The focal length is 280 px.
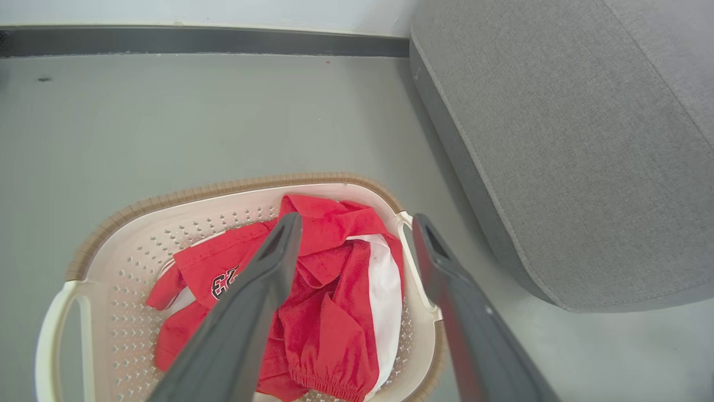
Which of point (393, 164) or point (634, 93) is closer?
point (634, 93)

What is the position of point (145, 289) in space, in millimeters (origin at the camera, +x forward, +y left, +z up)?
(273, 220, -92)

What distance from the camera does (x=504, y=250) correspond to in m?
0.404

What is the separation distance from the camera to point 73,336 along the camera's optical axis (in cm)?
28.1

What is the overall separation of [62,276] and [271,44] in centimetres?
47.9

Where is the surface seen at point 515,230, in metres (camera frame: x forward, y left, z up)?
(0.374, -0.221, -0.041)

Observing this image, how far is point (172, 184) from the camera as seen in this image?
0.384 metres

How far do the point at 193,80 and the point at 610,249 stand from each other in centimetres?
63.1

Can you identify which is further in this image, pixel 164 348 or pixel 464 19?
pixel 464 19

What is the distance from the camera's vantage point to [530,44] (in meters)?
0.327

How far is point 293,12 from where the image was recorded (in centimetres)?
48.0

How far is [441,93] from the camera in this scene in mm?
463

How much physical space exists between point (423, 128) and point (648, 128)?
35.9 centimetres

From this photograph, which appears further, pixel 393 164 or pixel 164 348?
pixel 393 164

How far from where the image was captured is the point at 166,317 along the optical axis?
0.986 ft

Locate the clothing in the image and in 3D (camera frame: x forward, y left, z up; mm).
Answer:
[331,303], at (278, 25, -106)

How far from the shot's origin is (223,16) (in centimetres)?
44.8

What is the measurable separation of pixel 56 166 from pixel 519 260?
64.8 centimetres
